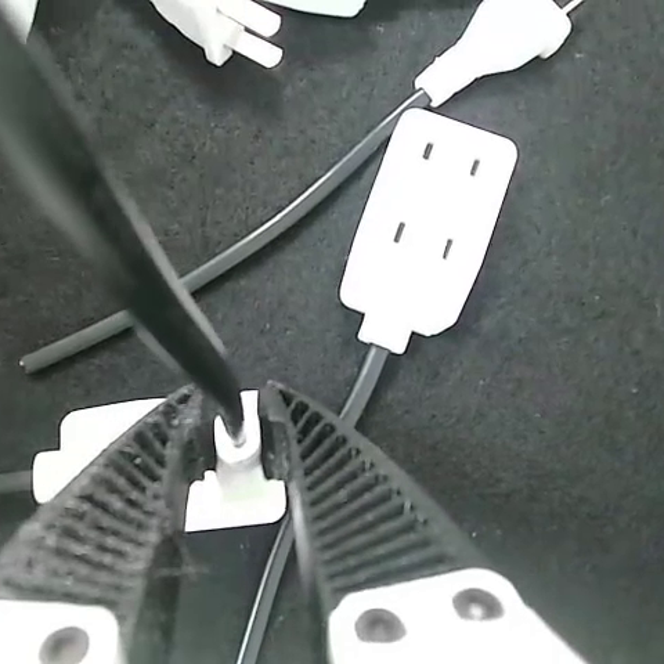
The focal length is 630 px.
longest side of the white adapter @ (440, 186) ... 5.6 cm
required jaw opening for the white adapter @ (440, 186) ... 3.0 cm
